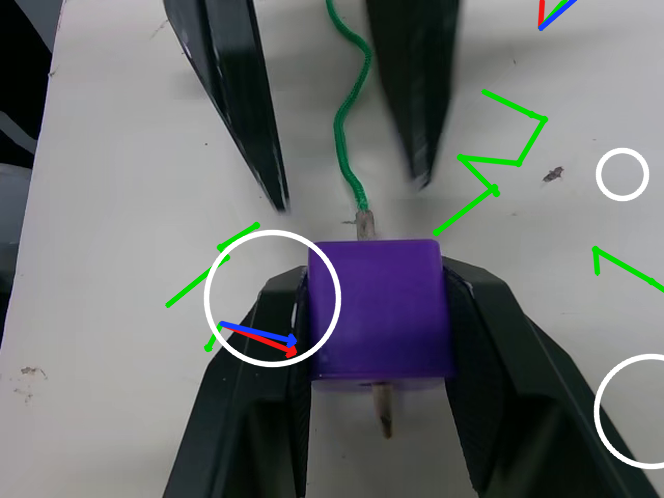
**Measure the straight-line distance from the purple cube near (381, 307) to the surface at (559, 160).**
approximately 0.085 metres

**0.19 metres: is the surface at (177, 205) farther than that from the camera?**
no

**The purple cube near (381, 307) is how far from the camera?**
approximately 0.079 metres

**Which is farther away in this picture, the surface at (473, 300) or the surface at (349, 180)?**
the surface at (349, 180)

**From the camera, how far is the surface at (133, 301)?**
approximately 0.114 metres

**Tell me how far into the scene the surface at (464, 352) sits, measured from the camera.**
approximately 0.073 metres

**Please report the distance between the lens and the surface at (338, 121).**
approximately 0.134 metres

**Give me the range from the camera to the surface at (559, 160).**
approximately 0.125 metres

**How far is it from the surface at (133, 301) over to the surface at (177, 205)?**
approximately 0.032 metres

